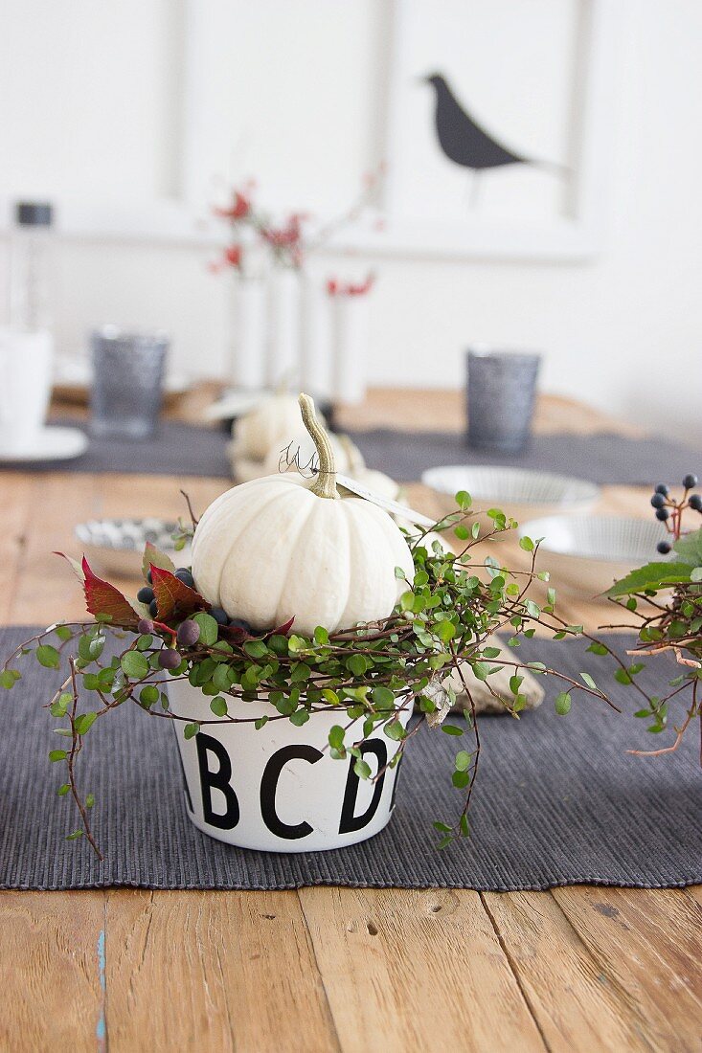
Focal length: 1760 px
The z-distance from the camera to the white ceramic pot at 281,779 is 0.9 m.
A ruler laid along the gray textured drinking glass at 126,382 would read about 0.1 m.
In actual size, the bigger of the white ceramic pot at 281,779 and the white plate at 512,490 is the white plate.
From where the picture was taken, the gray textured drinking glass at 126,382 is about 1.6 m away.
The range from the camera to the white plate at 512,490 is 1.3 m.
